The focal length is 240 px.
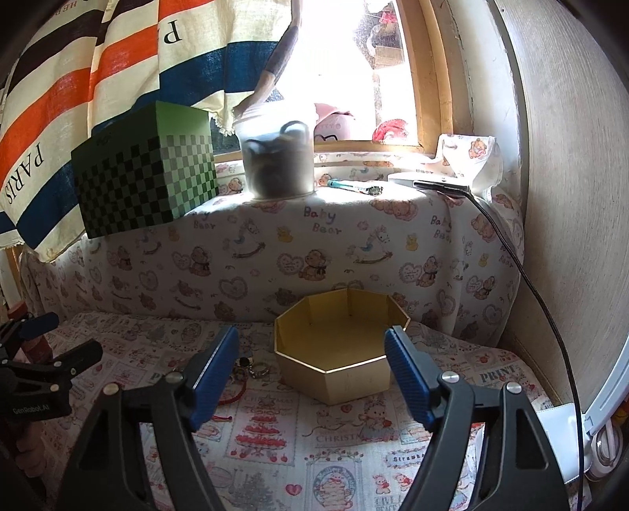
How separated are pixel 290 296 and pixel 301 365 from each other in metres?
0.12

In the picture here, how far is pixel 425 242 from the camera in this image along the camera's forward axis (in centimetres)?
23.7

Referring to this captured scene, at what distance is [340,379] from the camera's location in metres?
0.16

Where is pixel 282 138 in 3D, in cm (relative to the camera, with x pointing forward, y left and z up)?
(21.3, 3.0, 12.5)

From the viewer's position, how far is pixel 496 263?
9.52 inches

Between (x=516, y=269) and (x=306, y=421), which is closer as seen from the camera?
(x=306, y=421)

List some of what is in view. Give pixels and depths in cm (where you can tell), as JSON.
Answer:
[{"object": "pen", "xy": [354, 187], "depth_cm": 25.0}, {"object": "black cable", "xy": [444, 185]}, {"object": "plastic tub", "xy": [277, 157], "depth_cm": 22.4}, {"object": "empty gold octagonal box", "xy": [338, 346], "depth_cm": 23.3}]

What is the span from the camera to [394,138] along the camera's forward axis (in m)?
0.35

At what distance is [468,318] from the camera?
27.9 centimetres

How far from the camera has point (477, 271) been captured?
0.807ft

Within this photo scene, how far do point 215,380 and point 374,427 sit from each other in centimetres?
13.2

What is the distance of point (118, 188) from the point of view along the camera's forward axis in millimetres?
196

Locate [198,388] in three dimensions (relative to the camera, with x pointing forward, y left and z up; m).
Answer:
(0.066, 0.038, -0.041)

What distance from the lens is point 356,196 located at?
0.773 feet

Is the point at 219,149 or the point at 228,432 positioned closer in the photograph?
the point at 228,432

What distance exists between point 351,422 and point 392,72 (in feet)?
1.72

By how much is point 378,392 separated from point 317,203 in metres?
0.18
